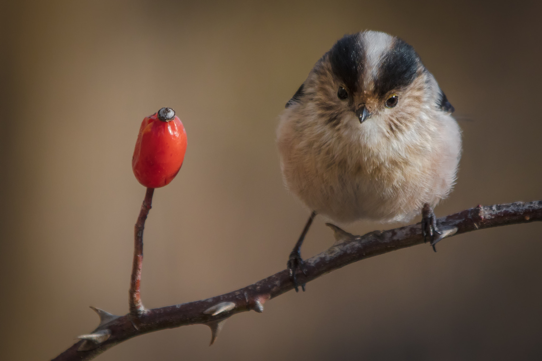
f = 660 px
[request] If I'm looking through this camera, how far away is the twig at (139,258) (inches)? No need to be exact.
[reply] Somewhere near 6 inches.
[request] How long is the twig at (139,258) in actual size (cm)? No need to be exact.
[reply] 3 centimeters end to end.
